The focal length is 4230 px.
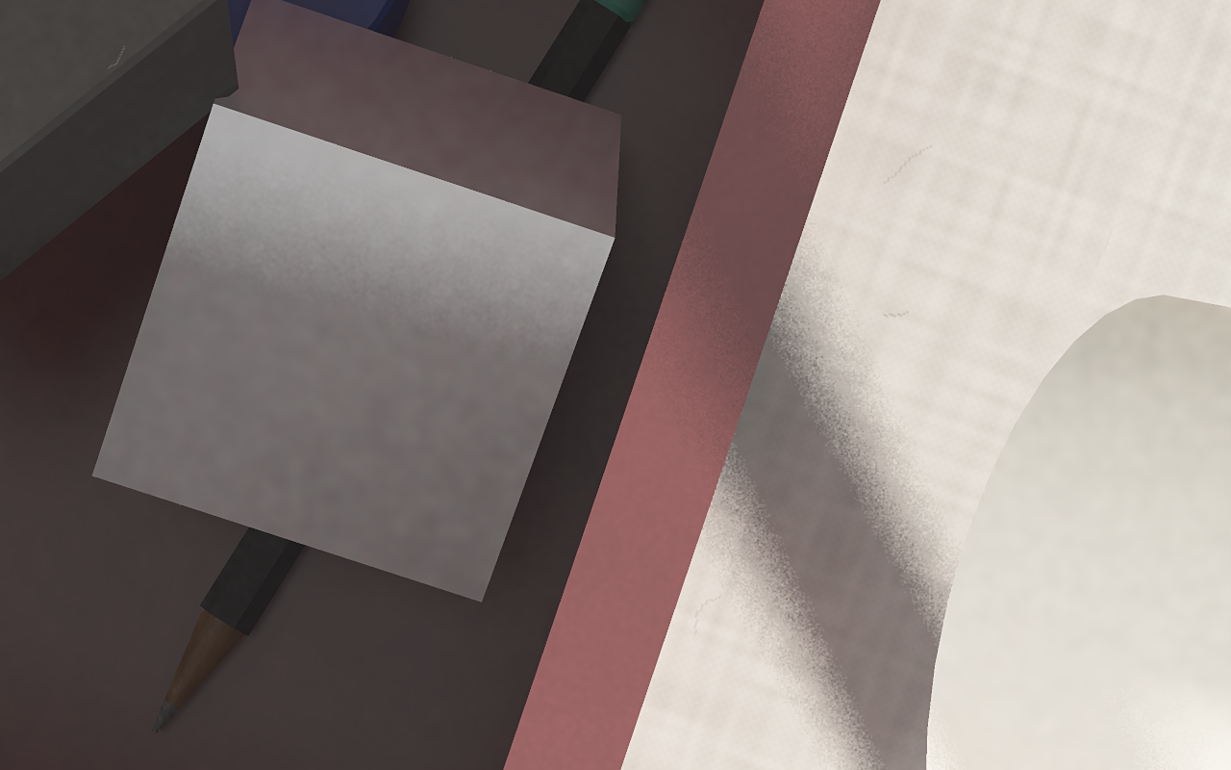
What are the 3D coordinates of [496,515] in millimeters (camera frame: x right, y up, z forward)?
(-15, -17, 539)

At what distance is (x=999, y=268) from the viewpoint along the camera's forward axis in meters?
0.597

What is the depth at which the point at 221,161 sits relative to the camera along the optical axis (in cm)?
52.3

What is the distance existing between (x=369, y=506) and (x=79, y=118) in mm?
69

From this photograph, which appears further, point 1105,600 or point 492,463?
point 492,463

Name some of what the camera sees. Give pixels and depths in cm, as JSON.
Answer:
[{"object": "cube", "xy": [367, 298], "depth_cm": 52.9}]

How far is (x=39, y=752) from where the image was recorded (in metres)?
0.591

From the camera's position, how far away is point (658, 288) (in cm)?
59.4

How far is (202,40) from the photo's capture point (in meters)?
0.508

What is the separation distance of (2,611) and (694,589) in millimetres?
97

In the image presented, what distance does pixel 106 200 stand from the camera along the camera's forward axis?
1.951ft

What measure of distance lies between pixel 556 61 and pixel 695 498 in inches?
6.81

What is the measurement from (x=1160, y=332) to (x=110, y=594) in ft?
0.691

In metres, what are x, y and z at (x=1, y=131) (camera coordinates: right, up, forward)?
(-0.072, 0.030, 0.494)

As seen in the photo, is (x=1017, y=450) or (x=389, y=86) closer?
(x=1017, y=450)

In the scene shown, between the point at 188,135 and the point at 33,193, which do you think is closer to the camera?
the point at 33,193

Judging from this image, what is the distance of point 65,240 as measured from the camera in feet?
1.950

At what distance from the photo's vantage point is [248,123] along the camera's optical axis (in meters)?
0.521
